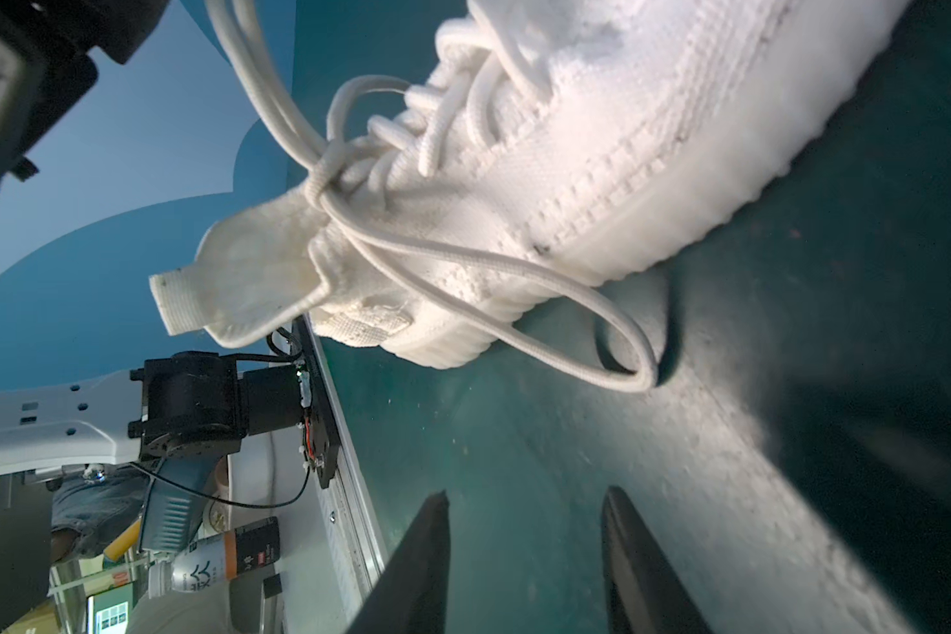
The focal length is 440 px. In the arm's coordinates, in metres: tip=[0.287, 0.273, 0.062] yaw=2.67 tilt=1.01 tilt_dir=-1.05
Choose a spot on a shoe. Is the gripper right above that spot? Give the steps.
Shoe: at (665, 42)
Spot straight below the gripper: (648, 456)
Gap right in the image ≈ 0.028 m
Gap up in the image ≈ 0.090 m
Image right, in the arm's axes = (cos(yaw), sin(yaw)) = (cos(2.67), sin(2.67)) = (-0.891, 0.454)
Image up, in the arm's axes = (-sin(yaw), cos(yaw)) = (-0.454, -0.891)
Move = gap right × image right + gap up × image up = 0.028 × (-0.891, 0.454) + 0.090 × (-0.454, -0.891) = (-0.066, -0.067) m
Target = tip + move = (0.287, 0.273) + (-0.066, -0.067) = (0.221, 0.206) m
Distance to move = √((-0.066)² + (-0.067)²) = 0.094 m
Lined up (within 0.02 m)? 0.094 ≥ 0.02, so no
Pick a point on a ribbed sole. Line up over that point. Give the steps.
Ribbed sole: at (825, 47)
Spot straight below the gripper: (648, 456)
Gap right in the image ≈ 0.049 m
Gap up in the image ≈ 0.084 m
Image right, in the arm's axes = (cos(yaw), sin(yaw)) = (cos(2.67), sin(2.67)) = (-0.891, 0.454)
Image up, in the arm's axes = (-sin(yaw), cos(yaw)) = (-0.454, -0.891)
Move = gap right × image right + gap up × image up = 0.049 × (-0.891, 0.454) + 0.084 × (-0.454, -0.891) = (-0.082, -0.053) m
Target = tip + move = (0.287, 0.273) + (-0.082, -0.053) = (0.205, 0.220) m
Distance to move = √((-0.082)² + (-0.053)²) = 0.098 m
Lined up to begin with (within 0.02 m)? 0.098 ≥ 0.02, so no
